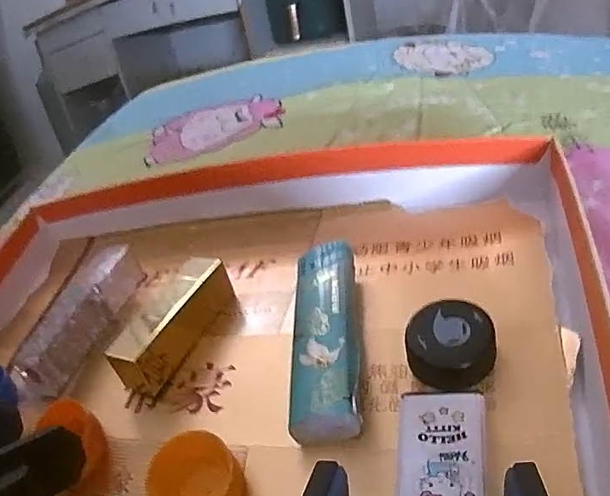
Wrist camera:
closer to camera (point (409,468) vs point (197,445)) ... Point (409,468)
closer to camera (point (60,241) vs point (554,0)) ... Point (60,241)
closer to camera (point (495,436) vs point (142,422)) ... Point (495,436)
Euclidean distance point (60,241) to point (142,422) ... 18.0 cm
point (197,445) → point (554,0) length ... 136.1 cm
